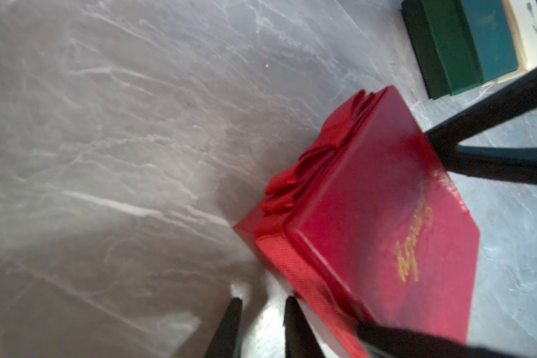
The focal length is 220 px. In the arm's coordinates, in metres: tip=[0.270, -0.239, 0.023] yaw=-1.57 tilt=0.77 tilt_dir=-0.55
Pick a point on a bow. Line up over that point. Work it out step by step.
Bow: pixel (319, 152)
Spot straight below the gripper: (255, 301)
Gap right in the picture ≈ 0.002 m
Gap up in the picture ≈ 0.055 m
Picture right, in the arm's axes = (cos(yaw), sin(yaw)) = (cos(-1.57), sin(-1.57)) = (0.001, -1.000)
Picture up, in the arm's axes = (-sin(yaw), cos(yaw)) = (1.000, 0.001)
Move = gap right × picture right + gap up × picture up = 0.002 × (0.001, -1.000) + 0.055 × (1.000, 0.001) = (0.055, -0.002) m
Target = tip + move = (0.270, -0.239) + (0.055, -0.002) = (0.325, -0.241) m
Length of the move = √(0.055² + (-0.002)²) = 0.055 m
Lined up before the move (within 0.02 m)? 0.055 ≥ 0.02, so no
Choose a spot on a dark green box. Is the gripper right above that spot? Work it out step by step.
Dark green box: pixel (454, 38)
Spot straight below the gripper: (255, 301)
Gap right in the picture ≈ 0.144 m
Gap up in the picture ≈ 0.159 m
Picture right, in the arm's axes = (cos(yaw), sin(yaw)) = (cos(-1.57), sin(-1.57)) = (0.001, -1.000)
Picture up, in the arm's axes = (-sin(yaw), cos(yaw)) = (1.000, 0.001)
Move = gap right × picture right + gap up × picture up = 0.144 × (0.001, -1.000) + 0.159 × (1.000, 0.001) = (0.159, -0.144) m
Target = tip + move = (0.270, -0.239) + (0.159, -0.144) = (0.429, -0.383) m
Length of the move = √(0.159² + (-0.144)²) = 0.215 m
Lined up (within 0.02 m)? 0.215 ≥ 0.02, so no
